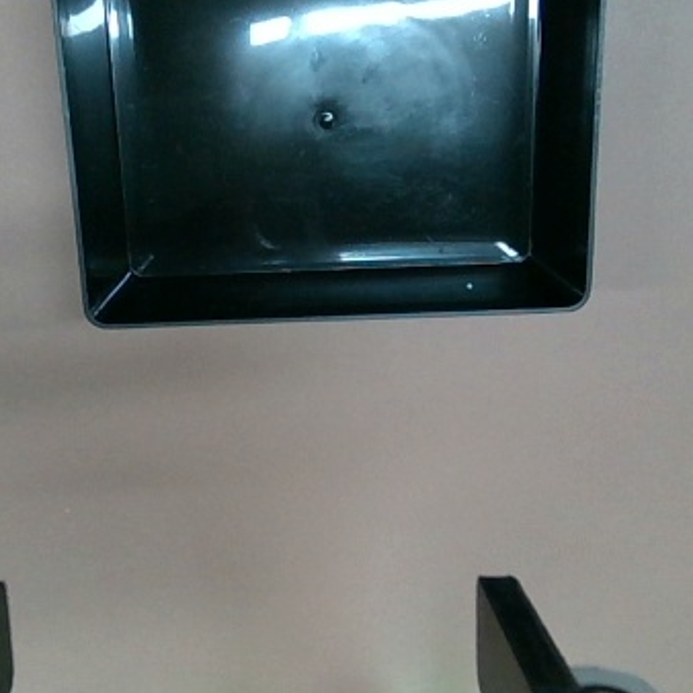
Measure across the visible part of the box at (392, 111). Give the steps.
Physical span ≈ 32.7 cm
Edge pixels: (68, 125), (597, 103)
Apparent span = √((597 - 68)² + (125 - 103)²) = 529 px
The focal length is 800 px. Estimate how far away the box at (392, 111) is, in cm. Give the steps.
Distance from the camera = focal length × physical span / apparent span = 800 × 32.7 / 529 = 49.5 cm
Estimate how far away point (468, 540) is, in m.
0.655
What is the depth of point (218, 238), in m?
0.592
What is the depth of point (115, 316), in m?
0.512
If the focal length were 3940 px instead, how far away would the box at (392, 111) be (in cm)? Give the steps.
Distance from the camera = focal length × physical span / apparent span = 3940 × 32.7 / 529 = 243.6 cm
